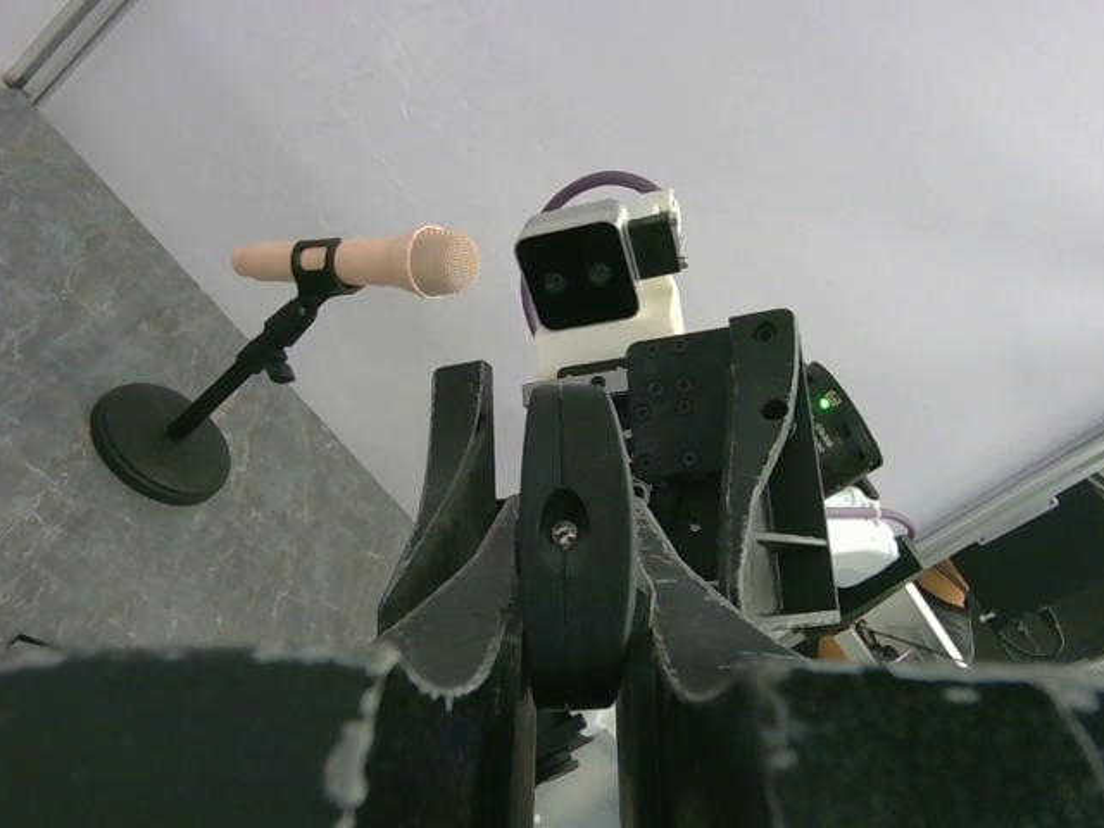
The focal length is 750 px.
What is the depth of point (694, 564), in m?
0.250
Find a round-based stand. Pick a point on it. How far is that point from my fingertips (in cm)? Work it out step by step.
Where the fingertips would meet: pixel (578, 512), depth ≈ 14.9 cm
Round-based stand: pixel (173, 470), depth ≈ 59.6 cm
Forward = object depth - fingertip depth = 59.6 - 14.9 = 44.7 cm
Right of the fingertips ≈ -33.4 cm
Down from the fingertips ≈ 2.5 cm
Distance = √(forward² + right² + down²) = √(44.7² + (-33.4)² + 2.5²) = 55.9 cm
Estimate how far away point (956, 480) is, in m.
0.879
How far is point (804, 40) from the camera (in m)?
0.736
